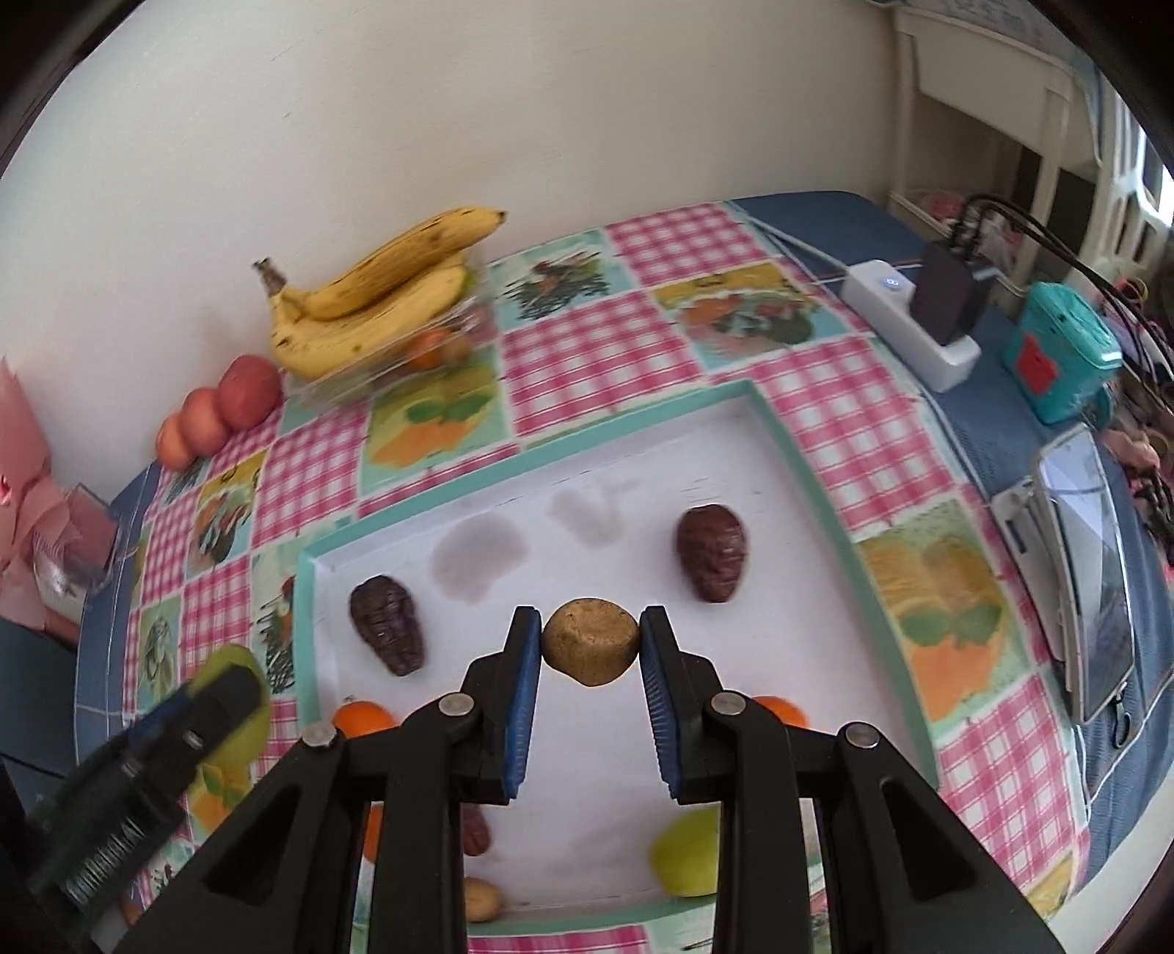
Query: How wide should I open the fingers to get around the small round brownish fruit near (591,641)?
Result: Close to 26 mm.
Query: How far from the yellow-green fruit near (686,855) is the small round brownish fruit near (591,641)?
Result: That's roughly 104 mm.
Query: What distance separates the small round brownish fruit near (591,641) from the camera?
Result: Approximately 111 mm.
